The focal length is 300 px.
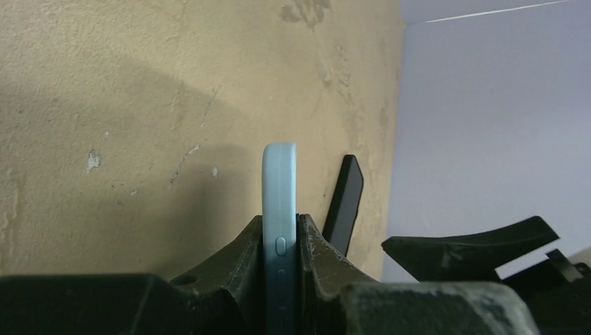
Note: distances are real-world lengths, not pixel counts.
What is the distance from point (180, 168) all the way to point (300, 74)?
0.156 m

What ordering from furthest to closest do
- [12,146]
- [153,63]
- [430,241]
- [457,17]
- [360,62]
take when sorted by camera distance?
[457,17]
[360,62]
[430,241]
[153,63]
[12,146]

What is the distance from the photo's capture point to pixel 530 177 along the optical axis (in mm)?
641

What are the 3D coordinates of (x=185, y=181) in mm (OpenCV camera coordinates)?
(-62, 6, 161)

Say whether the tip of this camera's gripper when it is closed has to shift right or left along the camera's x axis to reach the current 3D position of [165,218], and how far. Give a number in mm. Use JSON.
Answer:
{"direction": "left", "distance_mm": 60}

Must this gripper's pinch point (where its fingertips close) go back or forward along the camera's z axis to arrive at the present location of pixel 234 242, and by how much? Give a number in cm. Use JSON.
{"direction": "back", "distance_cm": 4.5}

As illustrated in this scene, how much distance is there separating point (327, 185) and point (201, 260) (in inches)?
7.98

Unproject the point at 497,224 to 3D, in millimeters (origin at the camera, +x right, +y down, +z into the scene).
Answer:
(435, 119, 654)

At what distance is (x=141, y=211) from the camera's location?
0.138 meters

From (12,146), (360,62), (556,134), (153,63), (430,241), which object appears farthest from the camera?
(556,134)

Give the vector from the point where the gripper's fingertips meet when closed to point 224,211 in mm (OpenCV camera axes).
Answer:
(-40, 1, 44)

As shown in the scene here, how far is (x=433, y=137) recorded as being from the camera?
2.426ft

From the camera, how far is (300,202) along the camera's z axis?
291 mm

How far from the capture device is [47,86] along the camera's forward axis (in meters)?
0.103

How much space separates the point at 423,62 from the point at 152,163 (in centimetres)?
79.9

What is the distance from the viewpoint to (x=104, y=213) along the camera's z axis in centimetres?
12.3

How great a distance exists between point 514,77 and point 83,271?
2.783 ft

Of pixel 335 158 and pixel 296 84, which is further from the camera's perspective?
pixel 335 158

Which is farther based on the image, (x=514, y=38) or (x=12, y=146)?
(x=514, y=38)

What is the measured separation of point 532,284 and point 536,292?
0.052 ft

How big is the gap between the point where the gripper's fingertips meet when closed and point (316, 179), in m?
0.178

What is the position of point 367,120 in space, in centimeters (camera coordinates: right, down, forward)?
(11.3, -8.3, 50.0)

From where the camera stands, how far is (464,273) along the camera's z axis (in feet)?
0.776

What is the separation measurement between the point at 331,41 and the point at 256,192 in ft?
0.681

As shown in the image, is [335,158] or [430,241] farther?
[335,158]

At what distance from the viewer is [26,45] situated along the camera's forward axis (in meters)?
0.097

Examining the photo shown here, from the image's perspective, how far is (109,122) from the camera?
123 mm
